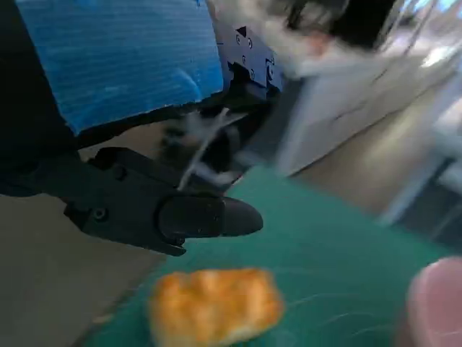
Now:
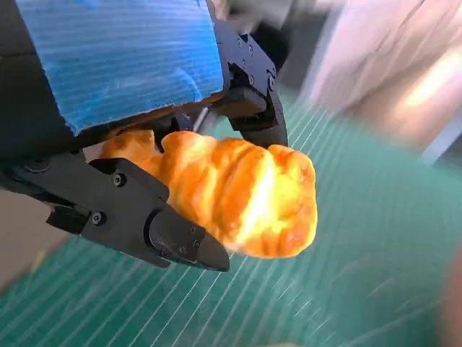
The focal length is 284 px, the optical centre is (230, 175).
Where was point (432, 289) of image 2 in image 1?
[390, 332]
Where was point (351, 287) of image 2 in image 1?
[329, 331]
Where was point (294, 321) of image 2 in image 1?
out of view
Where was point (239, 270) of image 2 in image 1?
hidden
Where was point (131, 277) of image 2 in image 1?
hidden
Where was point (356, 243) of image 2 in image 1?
[333, 295]
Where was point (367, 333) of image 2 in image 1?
out of view
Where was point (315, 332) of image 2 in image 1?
out of view
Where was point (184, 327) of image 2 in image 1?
out of view
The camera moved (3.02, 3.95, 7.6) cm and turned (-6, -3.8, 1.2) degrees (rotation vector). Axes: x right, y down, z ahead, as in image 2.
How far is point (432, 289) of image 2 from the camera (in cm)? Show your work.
In image 1: (390, 332)
Lens distortion: small
Without the rotation = (390, 332) rotated by (6, 3.8, -1.2) degrees = (410, 297)
Shift in x = 410 − 432 = -22 px
Pixels from centre = 410 − 230 = 180 px
Depth = (focal length × move right − pixels from centre × move ahead) / shift = (284 × 3.02 − 180 × 7.6) / (-22) = (857.68 − 1368) / (-22) = -510.32 / (-22) = 23.2 cm
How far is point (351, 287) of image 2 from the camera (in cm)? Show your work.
In image 1: (329, 331)
Lens distortion: small
Without the rotation = (329, 331) rotated by (6, 3.8, -1.2) degrees = (348, 295)
Shift in y = 295 − 287 = 8 px, too small to triangulate
Estimated depth ≈ 21.1 cm
